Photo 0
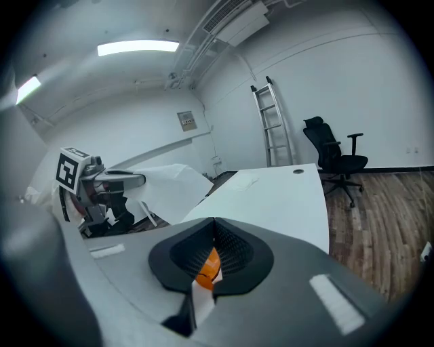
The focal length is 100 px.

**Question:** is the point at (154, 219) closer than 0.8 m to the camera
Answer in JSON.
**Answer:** {"value": false}

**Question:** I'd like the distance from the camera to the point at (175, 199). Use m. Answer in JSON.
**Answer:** {"value_m": 0.23}

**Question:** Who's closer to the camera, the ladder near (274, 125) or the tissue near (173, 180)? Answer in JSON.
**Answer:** {"value": "tissue"}

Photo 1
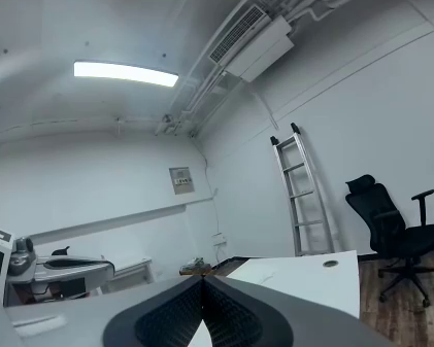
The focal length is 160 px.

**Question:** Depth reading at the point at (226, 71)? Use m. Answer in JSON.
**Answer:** {"value_m": 2.09}

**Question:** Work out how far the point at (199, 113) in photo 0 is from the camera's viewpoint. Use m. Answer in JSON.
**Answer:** {"value_m": 2.57}

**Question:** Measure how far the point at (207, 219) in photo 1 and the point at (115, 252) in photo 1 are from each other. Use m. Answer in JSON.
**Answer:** {"value_m": 1.68}

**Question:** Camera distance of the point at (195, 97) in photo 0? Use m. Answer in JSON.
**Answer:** {"value_m": 2.47}

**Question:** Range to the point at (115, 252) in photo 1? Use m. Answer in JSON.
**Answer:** {"value_m": 1.77}

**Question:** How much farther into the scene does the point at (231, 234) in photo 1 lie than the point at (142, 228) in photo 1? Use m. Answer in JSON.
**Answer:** {"value_m": 0.60}

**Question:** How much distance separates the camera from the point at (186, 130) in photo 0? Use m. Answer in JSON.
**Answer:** {"value_m": 2.38}

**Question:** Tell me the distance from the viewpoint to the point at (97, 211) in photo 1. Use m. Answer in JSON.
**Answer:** {"value_m": 1.81}

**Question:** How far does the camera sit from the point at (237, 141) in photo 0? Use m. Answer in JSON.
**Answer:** {"value_m": 2.32}

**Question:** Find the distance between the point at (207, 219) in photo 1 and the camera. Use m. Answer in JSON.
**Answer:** {"value_m": 2.81}

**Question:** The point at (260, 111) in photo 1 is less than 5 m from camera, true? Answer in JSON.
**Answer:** {"value": true}

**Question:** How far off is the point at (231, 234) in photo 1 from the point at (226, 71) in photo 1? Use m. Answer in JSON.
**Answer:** {"value_m": 2.66}

